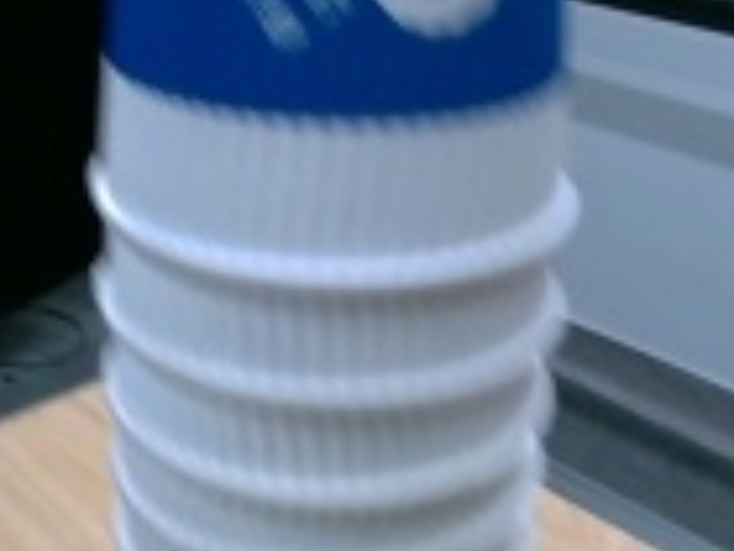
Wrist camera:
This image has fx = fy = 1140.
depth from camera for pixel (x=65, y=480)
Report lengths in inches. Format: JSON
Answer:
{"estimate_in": 24.0}
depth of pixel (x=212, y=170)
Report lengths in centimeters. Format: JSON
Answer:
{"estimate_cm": 16.1}
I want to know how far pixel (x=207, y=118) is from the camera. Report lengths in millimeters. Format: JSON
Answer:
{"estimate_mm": 159}
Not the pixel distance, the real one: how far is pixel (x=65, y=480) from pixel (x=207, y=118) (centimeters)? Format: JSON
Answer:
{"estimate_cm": 48.9}
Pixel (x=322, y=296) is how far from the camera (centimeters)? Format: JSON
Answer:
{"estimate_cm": 16.0}
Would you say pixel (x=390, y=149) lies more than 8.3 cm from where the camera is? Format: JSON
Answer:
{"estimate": true}
